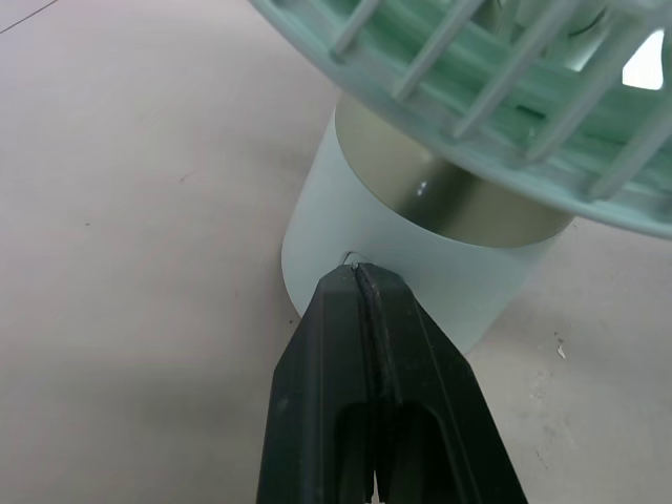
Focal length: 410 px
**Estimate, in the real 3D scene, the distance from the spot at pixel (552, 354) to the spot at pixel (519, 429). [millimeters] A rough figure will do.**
roughly 32 mm

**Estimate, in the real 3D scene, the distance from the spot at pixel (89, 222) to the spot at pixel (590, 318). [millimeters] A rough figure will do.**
roughly 180 mm

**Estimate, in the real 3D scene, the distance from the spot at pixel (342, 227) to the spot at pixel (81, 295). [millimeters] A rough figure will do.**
roughly 80 mm

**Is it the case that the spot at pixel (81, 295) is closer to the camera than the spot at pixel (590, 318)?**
Yep.

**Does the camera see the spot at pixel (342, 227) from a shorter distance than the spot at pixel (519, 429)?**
Yep.

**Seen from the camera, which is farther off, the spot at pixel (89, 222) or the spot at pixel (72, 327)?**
I'd go with the spot at pixel (89, 222).

